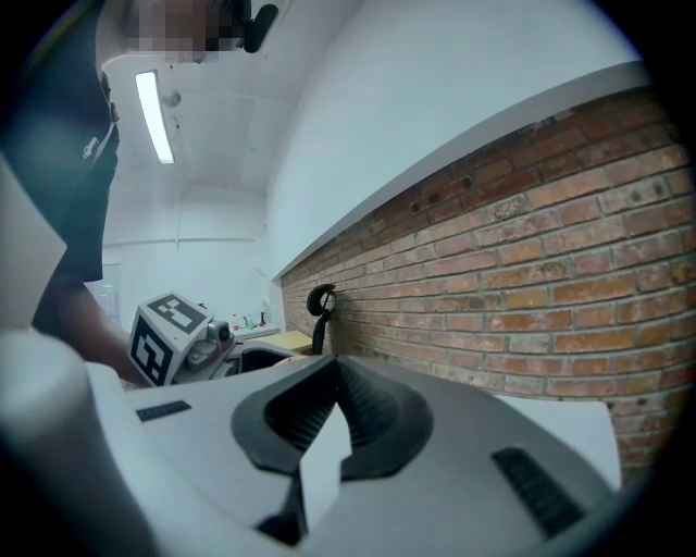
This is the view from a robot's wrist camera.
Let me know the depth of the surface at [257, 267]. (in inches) Approx. 88.2 inches
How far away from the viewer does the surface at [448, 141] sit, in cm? Approx. 29.2 centimetres
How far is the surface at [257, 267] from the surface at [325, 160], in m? Approx. 1.946 metres
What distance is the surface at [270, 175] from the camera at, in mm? Approx. 2195 millimetres
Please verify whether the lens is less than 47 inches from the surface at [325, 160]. Yes
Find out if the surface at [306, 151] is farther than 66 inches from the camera No
